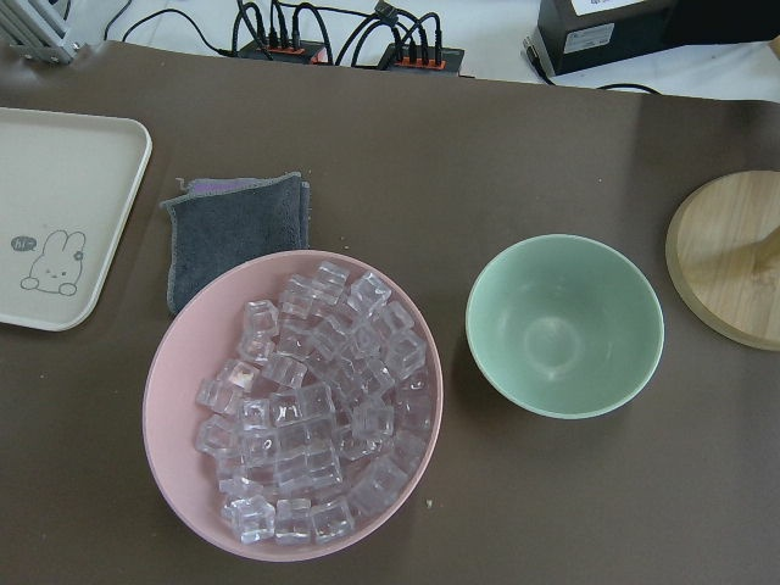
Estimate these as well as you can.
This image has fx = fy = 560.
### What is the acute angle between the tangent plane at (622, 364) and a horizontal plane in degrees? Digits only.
56

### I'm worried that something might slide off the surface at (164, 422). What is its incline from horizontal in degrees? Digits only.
77

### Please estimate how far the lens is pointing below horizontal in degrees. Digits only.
70

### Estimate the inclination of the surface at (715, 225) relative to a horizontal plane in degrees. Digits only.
1

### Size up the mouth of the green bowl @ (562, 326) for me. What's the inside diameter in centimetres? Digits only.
12.4

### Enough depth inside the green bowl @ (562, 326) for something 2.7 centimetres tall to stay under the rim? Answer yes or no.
yes

